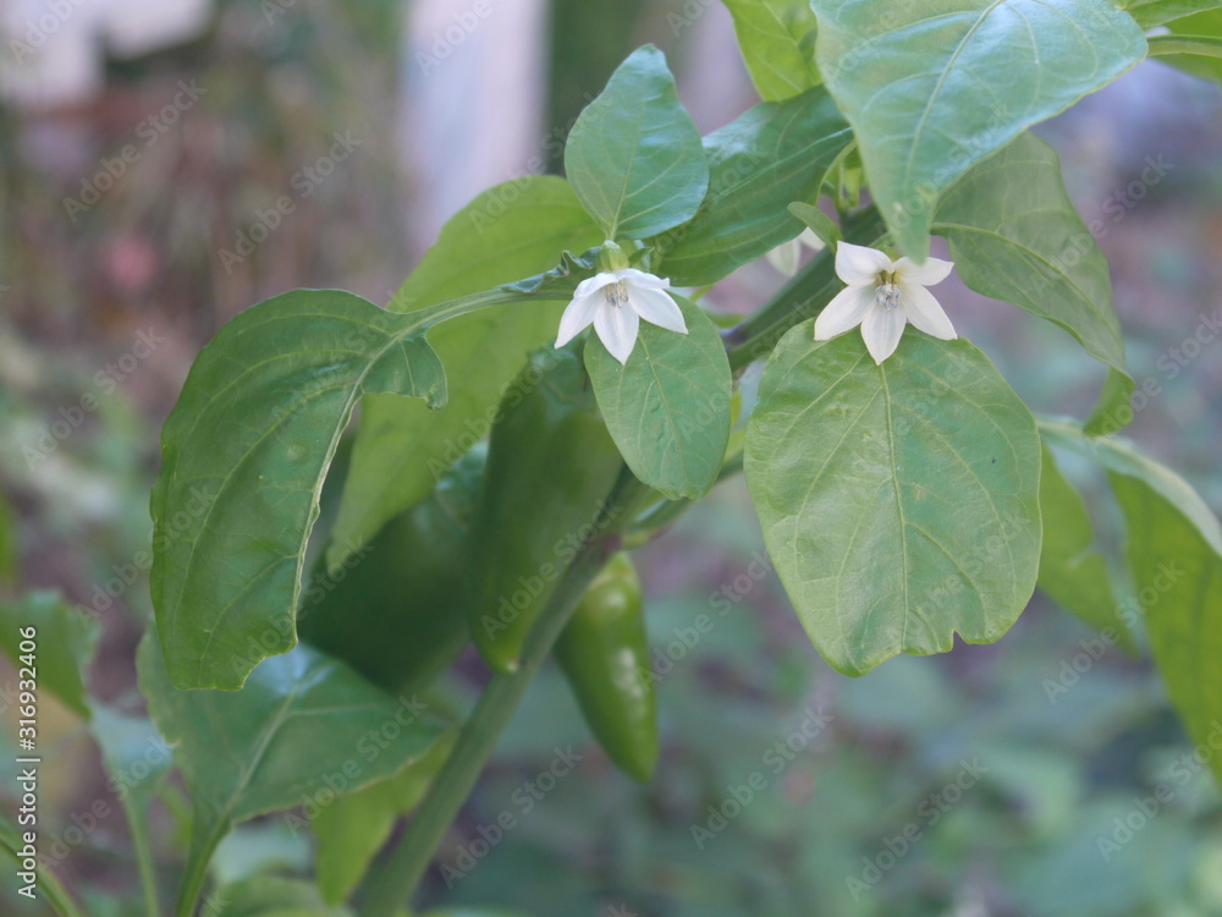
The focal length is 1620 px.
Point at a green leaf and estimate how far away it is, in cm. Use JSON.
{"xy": [263, 470], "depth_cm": 31.1}
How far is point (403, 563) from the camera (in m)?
0.411
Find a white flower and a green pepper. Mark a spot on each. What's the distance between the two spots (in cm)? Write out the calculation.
White flower: at (884, 300), depth ≈ 31.1 cm
Green pepper: at (538, 500), depth ≈ 36.3 cm
Gap in the image plane ≈ 7.9 cm
Depth gap = 36.3 - 31.1 = 5.2 cm
Distance = sqrt(gap in the image plane^2 + depth gap^2) = sqrt(7.9^2 + 5.2^2) = 9.5 cm
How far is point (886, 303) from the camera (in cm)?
31.1
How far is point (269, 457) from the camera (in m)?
0.312
